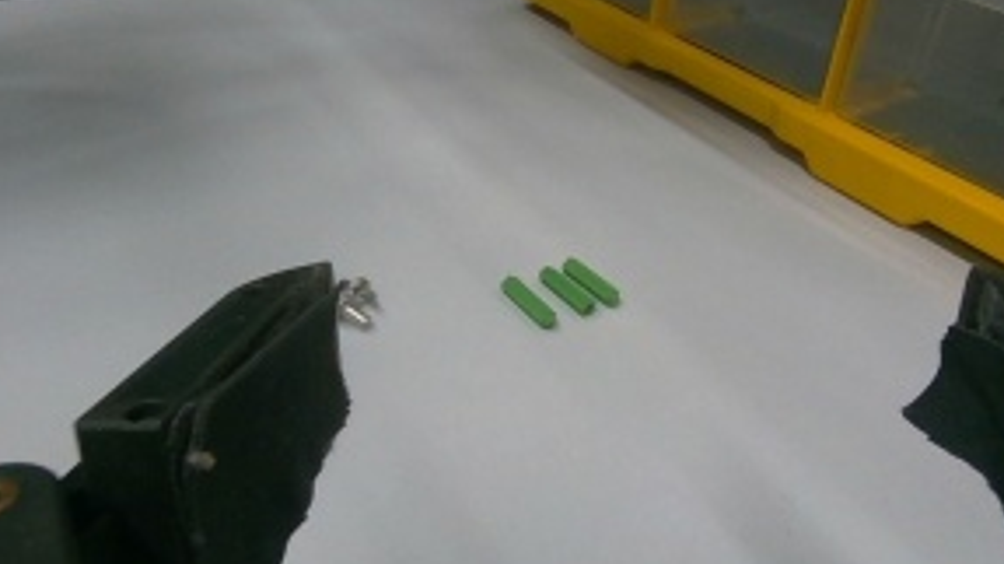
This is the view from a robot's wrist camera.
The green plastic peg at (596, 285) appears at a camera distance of twenty-seven centimetres.
